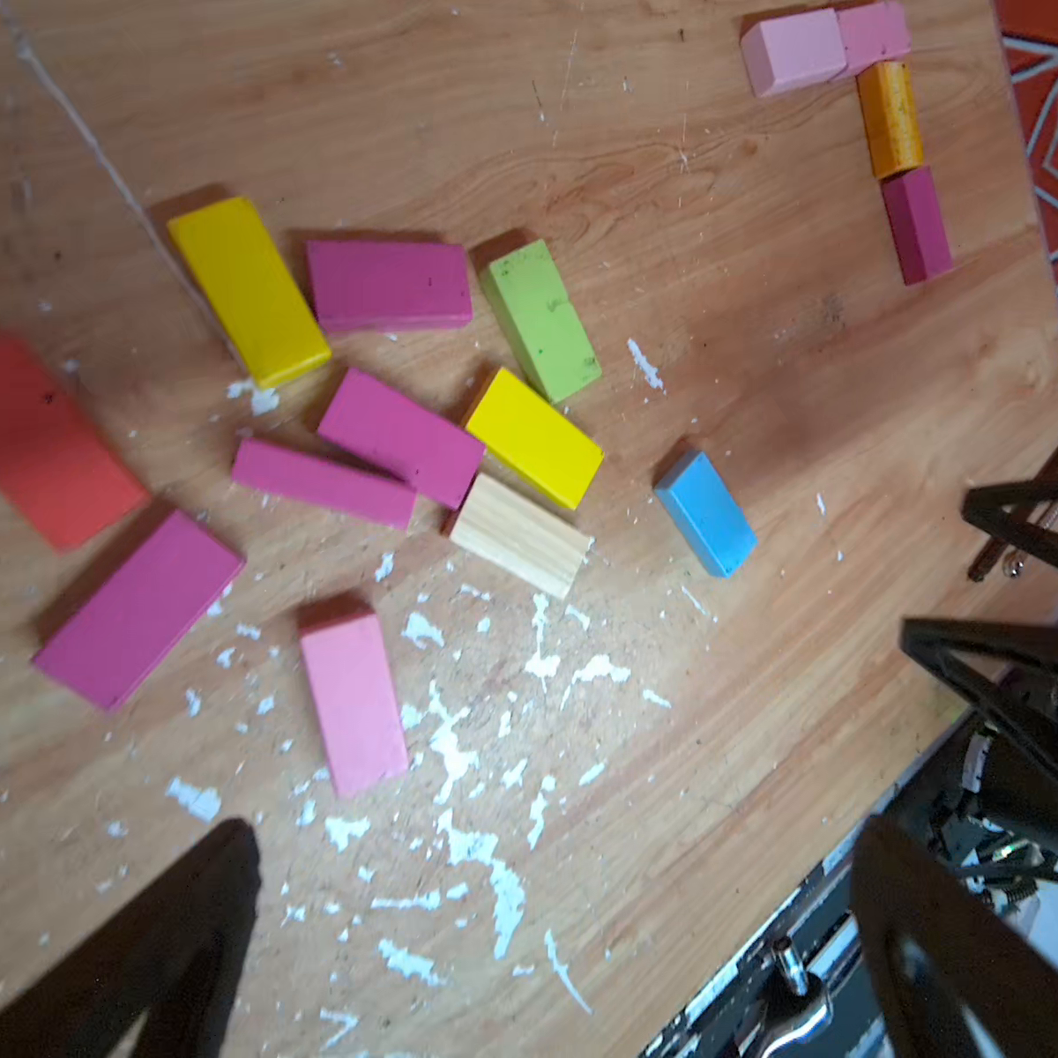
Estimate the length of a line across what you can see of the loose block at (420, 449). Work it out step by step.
True size ≈ 5.9 cm
Opposite edges: (332, 398), (472, 479)
Apparent size = √((472 − 332)² + (479 − 398)²) = 162 px
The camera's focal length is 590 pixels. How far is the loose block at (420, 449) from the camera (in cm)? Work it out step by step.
Depth = focal length × true size ÷ apparent size = 590 × 5.9 ÷ 162 = 21.5 cm
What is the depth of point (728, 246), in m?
0.32
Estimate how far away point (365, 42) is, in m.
0.23
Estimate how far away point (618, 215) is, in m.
0.29
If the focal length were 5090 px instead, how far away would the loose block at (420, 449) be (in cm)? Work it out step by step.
Depth = focal length × true size ÷ apparent size = 5090 × 5.9 ÷ 162 = 185.4 cm
